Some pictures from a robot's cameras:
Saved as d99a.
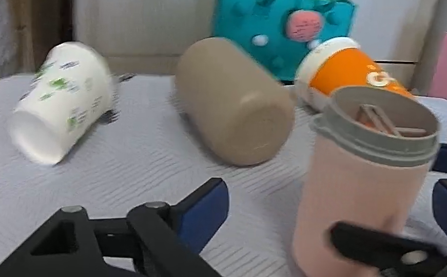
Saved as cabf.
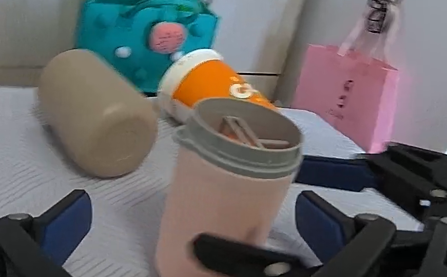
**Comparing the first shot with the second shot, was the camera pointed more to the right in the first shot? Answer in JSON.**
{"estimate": "no"}

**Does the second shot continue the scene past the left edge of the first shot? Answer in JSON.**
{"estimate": "no"}

